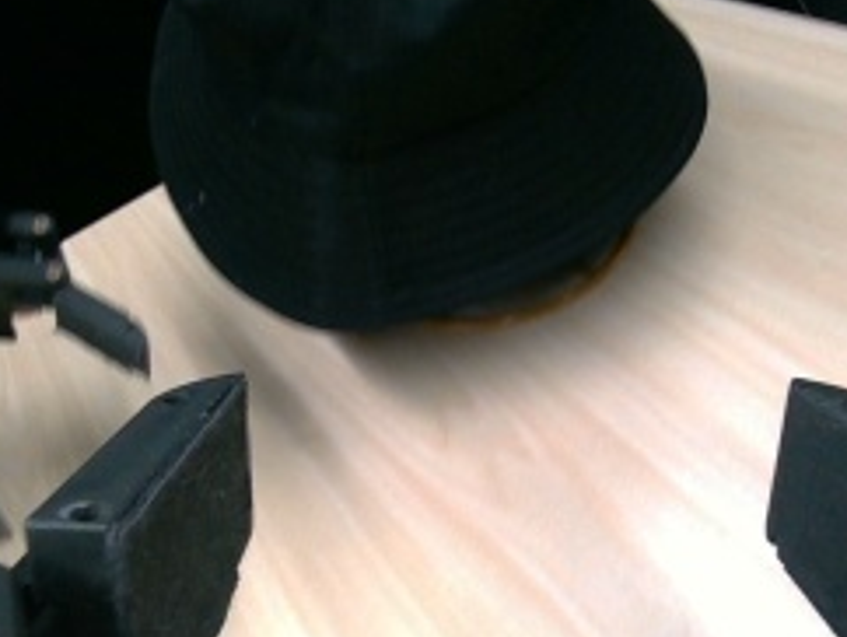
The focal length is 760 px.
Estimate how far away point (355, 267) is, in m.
0.29
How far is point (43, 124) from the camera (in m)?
1.04
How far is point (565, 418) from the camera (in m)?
0.32
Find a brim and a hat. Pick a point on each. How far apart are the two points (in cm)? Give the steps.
Brim: pixel (369, 243), depth ≈ 28.9 cm
Hat: pixel (428, 99), depth ≈ 26.4 cm
Gap across the image ≈ 5.1 cm
Depth gap = 28.9 - 26.4 = 2.5 cm
Total distance = √(gap across the image² + depth gap²) = √(5.1² + 2.5²) = 5.7 cm
